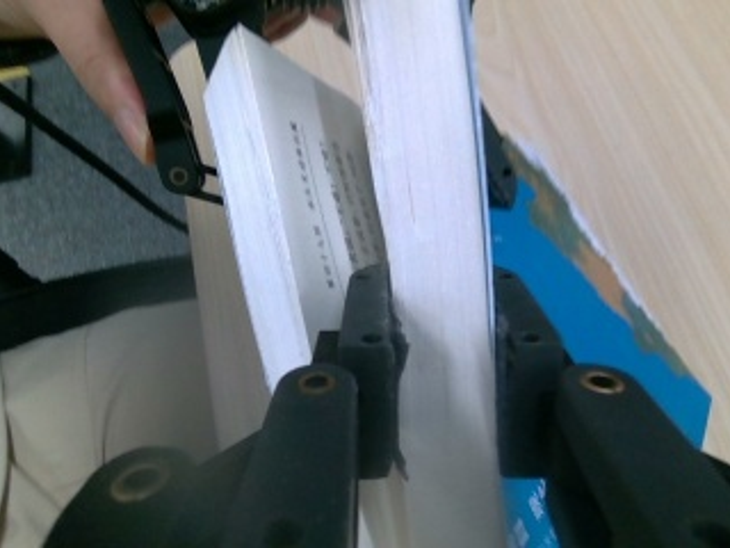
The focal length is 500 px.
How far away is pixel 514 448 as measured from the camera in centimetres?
7.9

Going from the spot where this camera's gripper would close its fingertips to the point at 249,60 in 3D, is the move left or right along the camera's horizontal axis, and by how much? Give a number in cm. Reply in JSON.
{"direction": "left", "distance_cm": 3.8}

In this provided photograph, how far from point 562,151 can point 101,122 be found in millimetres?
1288

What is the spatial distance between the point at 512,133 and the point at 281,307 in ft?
0.952

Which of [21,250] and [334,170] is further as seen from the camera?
[21,250]

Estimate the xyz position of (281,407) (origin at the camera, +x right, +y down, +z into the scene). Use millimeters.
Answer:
(-11, 17, 65)

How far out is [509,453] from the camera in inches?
3.14

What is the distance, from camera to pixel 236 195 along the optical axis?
4.42 inches

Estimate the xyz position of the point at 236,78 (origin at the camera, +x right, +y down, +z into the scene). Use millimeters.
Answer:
(-28, -42, 108)

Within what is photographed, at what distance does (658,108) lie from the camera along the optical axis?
0.341 meters

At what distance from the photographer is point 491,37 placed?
380 millimetres

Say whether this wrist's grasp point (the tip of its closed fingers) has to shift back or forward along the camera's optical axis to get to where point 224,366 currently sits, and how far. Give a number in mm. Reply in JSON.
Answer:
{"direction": "forward", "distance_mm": 201}

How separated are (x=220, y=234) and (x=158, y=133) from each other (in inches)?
7.69

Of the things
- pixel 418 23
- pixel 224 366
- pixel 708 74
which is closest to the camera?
pixel 418 23

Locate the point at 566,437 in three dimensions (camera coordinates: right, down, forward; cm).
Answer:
(2.7, 2.1, 6.4)

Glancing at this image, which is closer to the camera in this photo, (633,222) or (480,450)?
(480,450)

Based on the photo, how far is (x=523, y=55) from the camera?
37.0cm

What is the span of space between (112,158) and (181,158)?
4.120 ft

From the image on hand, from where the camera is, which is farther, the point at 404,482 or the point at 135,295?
the point at 135,295

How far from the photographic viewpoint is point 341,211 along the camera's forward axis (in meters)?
0.126

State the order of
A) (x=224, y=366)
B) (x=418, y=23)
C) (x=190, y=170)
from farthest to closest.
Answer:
(x=224, y=366)
(x=190, y=170)
(x=418, y=23)

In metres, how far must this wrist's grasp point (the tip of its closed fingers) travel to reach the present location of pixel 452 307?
0.028

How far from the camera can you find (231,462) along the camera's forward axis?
65mm

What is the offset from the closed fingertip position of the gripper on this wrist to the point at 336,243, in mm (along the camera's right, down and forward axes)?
(-21, -14, 8)

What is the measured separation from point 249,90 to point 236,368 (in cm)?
23.7

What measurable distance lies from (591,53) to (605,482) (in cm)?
39.1

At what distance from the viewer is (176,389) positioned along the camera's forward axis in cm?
39.1
